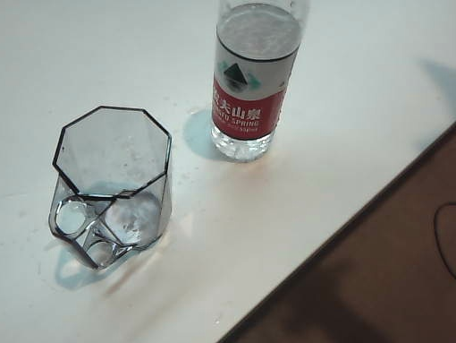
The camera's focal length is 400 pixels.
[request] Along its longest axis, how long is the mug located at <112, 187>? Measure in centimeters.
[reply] Approximately 13 centimeters.
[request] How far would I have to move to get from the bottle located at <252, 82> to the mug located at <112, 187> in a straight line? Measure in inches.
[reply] Approximately 6 inches.
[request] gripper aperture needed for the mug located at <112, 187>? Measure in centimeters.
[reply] Approximately 8 centimeters.
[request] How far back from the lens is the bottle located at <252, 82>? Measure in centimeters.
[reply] Approximately 32 centimeters.
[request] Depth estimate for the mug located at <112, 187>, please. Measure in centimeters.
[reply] Approximately 38 centimeters.
